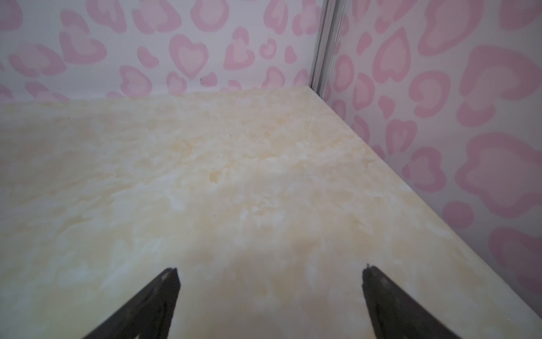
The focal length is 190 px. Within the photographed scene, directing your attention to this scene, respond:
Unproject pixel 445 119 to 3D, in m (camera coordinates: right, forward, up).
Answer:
(0.236, 0.252, 0.064)

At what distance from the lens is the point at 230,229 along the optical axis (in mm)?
190

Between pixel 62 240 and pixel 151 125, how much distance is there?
0.615 ft

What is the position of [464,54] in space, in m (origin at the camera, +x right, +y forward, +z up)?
(0.232, 0.223, 0.128)

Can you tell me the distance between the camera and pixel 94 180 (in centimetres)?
22.1

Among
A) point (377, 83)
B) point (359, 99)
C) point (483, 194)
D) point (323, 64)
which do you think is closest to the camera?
point (483, 194)

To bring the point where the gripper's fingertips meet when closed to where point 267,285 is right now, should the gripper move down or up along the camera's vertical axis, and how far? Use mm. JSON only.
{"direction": "down", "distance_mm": 38}

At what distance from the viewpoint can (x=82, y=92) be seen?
37.3 cm

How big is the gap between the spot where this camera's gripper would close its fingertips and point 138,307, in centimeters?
5.5

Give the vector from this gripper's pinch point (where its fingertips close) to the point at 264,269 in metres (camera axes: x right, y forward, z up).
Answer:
(-0.004, 0.070, -0.030)

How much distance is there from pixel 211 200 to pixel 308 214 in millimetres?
109

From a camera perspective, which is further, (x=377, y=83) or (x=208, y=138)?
(x=377, y=83)

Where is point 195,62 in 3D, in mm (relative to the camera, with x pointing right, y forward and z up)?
(-154, 399, 212)

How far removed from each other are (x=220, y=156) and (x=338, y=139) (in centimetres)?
19.3

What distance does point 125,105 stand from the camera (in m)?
0.346

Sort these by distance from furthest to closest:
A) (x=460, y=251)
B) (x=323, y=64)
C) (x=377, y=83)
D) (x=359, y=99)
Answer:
(x=323, y=64) → (x=359, y=99) → (x=377, y=83) → (x=460, y=251)

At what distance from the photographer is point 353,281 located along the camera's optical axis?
163mm

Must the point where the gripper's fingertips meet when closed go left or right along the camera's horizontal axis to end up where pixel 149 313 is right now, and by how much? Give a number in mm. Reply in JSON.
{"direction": "left", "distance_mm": 47}

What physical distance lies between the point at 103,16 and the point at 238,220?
401 mm

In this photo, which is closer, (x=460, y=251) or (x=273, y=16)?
(x=460, y=251)

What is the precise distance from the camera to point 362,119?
0.388 metres

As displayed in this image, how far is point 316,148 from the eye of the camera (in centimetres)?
29.1

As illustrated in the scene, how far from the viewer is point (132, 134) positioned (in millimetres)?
287

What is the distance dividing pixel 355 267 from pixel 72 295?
0.750 ft

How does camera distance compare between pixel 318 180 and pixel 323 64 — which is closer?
pixel 318 180

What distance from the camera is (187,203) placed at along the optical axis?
0.680ft

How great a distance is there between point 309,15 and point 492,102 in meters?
0.347
